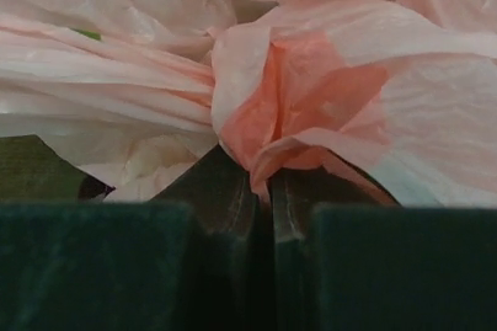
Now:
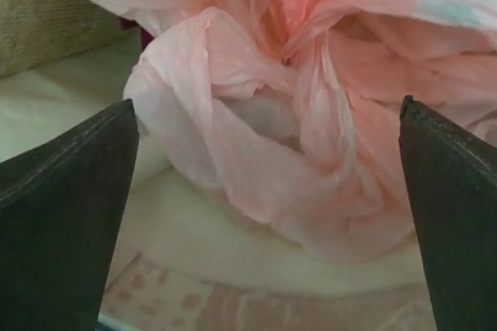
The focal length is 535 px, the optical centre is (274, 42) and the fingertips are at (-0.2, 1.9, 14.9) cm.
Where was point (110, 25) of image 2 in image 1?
[65, 181]
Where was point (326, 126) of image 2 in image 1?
out of view
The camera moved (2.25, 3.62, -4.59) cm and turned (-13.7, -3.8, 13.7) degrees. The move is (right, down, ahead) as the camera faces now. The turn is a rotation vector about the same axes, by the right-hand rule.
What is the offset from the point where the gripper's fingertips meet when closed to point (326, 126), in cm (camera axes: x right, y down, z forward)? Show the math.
Match in image 1: out of view, so can't triangulate
Estimated depth ≈ 15.7 cm
Right of the camera = (x - centre x) · depth / focal length = (326 - 274) · 15.7 / 535 = 1.5 cm
Down from the camera = (y - centre y) · depth / focal length = (126 - 42) · 15.7 / 535 = 2.5 cm
Offset = (right, down, depth) - fingertips = (1.5, 2.5, 15.7) - (-0.2, 1.9, 14.9) = (1.7, 0.6, 0.8) cm
Is that point where the fingertips would close? yes
